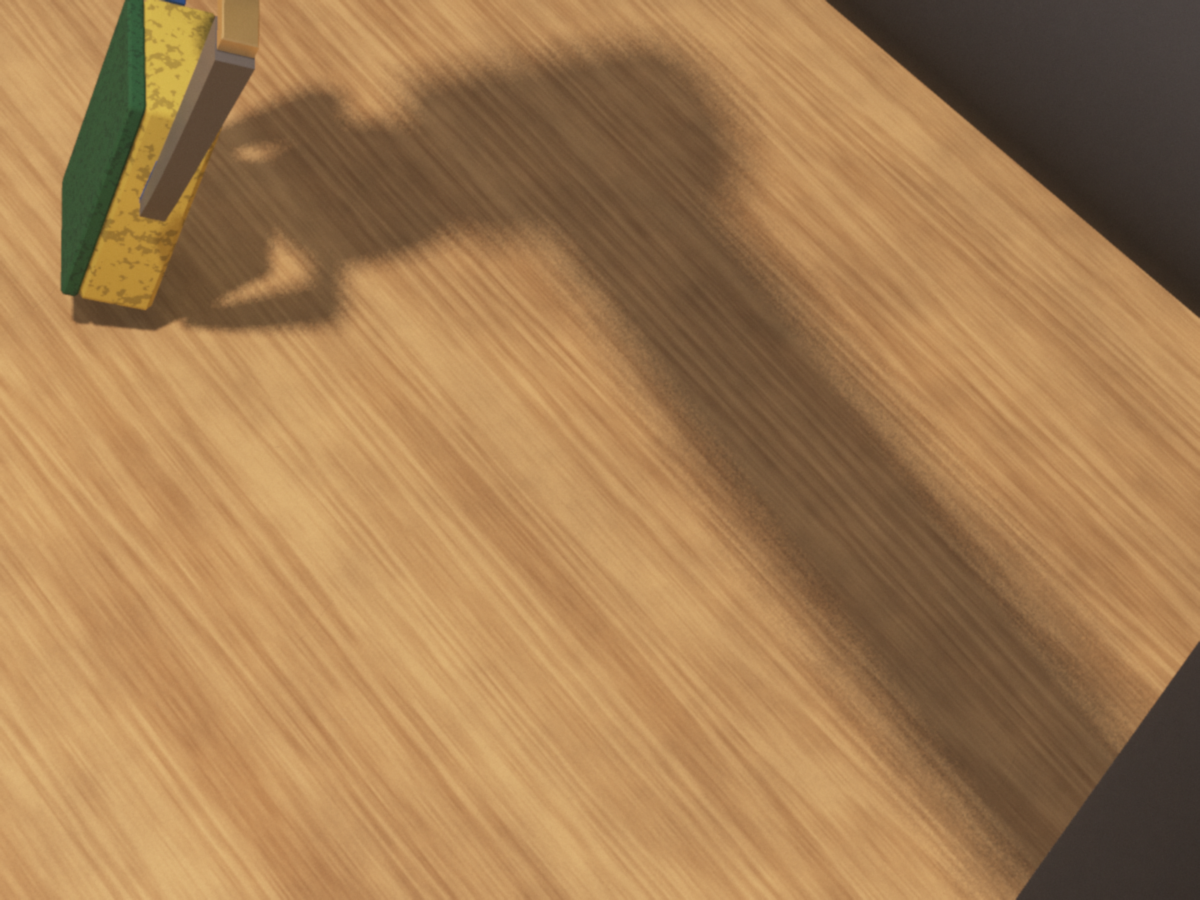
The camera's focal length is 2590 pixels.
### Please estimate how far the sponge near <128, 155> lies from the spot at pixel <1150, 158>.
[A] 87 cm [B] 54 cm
B

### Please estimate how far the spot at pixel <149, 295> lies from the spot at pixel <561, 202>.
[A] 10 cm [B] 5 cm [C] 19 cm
C

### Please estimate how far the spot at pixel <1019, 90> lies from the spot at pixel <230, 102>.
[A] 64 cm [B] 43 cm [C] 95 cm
B

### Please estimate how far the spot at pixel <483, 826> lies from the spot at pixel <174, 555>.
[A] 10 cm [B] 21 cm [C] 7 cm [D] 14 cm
D

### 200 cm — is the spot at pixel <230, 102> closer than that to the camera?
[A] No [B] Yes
B

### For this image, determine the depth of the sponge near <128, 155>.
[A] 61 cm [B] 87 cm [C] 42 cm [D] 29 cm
B

